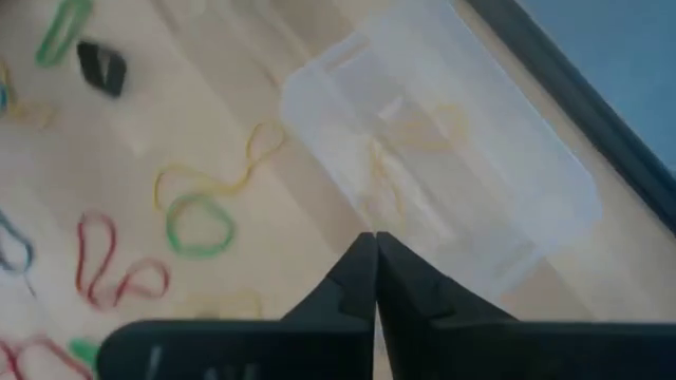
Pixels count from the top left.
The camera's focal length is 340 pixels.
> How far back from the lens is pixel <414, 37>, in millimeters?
313
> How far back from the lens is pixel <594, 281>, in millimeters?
290
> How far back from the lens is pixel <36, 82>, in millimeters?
322
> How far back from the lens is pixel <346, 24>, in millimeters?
316
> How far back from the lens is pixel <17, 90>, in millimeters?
322
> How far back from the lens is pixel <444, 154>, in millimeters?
303
